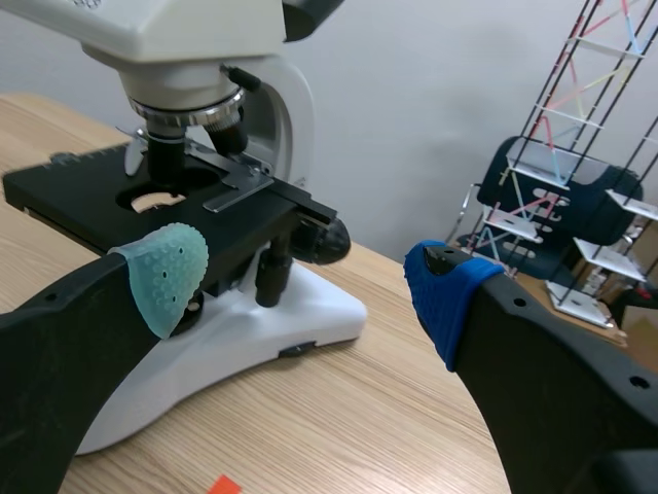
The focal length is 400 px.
Which one is deeper in the image, pixel (370,462) or pixel (592,22)?
Answer: pixel (592,22)
I need the actual distance from the black stage seen at (93,190) to pixel (396,406), not the on-screen one. Roughly is fine.
Answer: approximately 13 inches
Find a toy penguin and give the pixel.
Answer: not found
What depth does the camera see pixel (345,243) at? Roughly is fine.
Answer: approximately 15 inches
From the camera, how far is the thin black control rod seen at (269,279)? Roughly is fine.
Answer: approximately 13 inches
